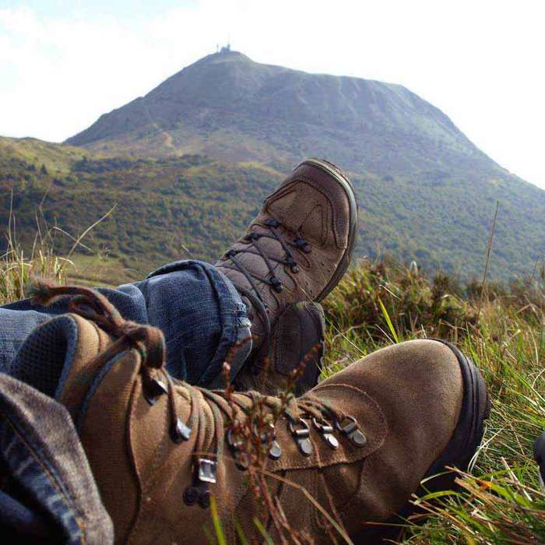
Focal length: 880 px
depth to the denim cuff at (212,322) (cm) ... 115.9
